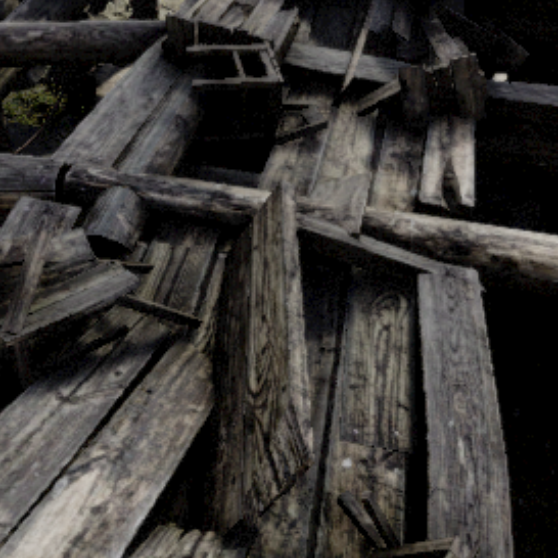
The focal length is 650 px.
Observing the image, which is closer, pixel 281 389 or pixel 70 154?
pixel 281 389

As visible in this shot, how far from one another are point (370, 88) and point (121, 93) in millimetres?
2121

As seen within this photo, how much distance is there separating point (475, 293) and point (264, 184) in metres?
1.71

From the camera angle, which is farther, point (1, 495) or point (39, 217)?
point (39, 217)

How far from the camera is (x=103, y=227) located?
4068 millimetres

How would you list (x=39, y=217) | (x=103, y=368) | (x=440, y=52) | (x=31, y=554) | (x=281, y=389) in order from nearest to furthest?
(x=31, y=554)
(x=281, y=389)
(x=103, y=368)
(x=39, y=217)
(x=440, y=52)

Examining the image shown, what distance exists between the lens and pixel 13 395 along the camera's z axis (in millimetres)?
3509

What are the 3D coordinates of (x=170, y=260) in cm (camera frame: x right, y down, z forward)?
(-64, -14, 410)

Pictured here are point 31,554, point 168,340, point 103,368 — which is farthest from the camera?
point 168,340

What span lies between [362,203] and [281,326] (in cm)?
161

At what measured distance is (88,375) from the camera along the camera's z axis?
10.8ft

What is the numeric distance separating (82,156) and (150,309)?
1.54m

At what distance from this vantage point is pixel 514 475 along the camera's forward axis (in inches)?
271

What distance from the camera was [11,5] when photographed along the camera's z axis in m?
11.2

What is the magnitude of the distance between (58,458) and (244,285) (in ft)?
4.09

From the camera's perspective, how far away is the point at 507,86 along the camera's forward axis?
5.55 meters

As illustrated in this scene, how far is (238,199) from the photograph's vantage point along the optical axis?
4270 mm

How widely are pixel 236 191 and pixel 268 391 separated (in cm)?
185

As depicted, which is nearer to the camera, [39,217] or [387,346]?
[387,346]

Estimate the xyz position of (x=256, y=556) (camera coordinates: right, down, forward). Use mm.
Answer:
(-71, 1152, 3057)

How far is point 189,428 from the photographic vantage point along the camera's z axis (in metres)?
3.16

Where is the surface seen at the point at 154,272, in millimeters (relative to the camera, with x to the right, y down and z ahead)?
(-717, -69, 4039)

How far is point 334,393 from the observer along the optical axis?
140 inches
